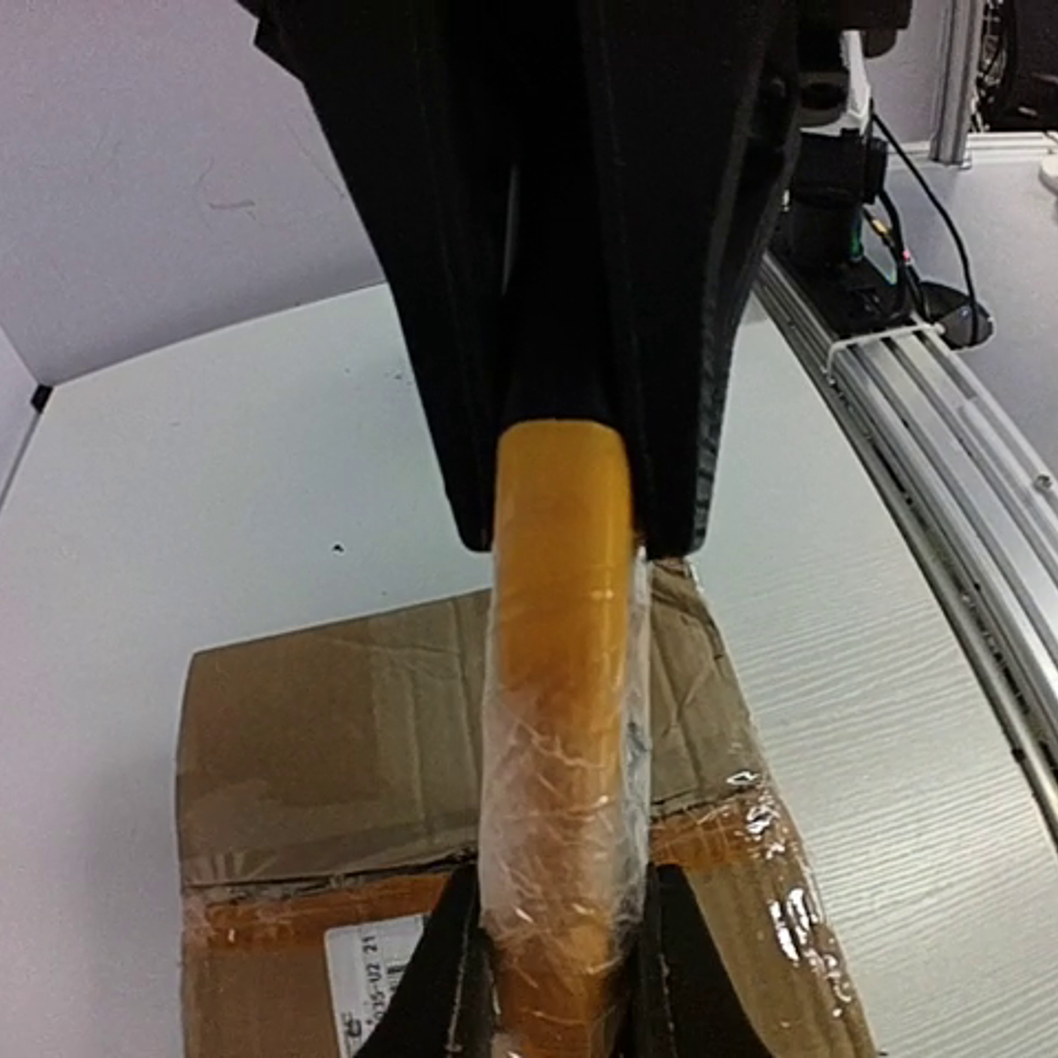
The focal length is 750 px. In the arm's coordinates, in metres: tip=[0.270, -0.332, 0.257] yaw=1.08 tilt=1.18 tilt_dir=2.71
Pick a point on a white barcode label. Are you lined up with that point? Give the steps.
White barcode label: at (366, 957)
Going straight down, the gripper lands at: (567, 904)
Gap right in the image ≈ -0.104 m
Gap up in the image ≈ 0.016 m, after correcting for the viewing angle (in raw pixels, the point is below the landing spot)
Image right, in the arm's axes = (cos(yaw), sin(yaw)) = (cos(1.08), sin(1.08)) = (0.471, 0.882)
Image up, in the arm's axes = (-sin(yaw), cos(yaw)) = (-0.882, 0.471)
Move = gap right × image right + gap up × image up = -0.104 × (0.471, 0.882) + 0.016 × (-0.882, 0.471) = (-0.063, -0.084) m
Target = tip + move = (0.270, -0.332) + (-0.063, -0.084) = (0.207, -0.416) m
Length of the move = √((-0.063)² + (-0.084)²) = 0.105 m
Lined up (within 0.02 m)? 0.105 ≥ 0.02, so no
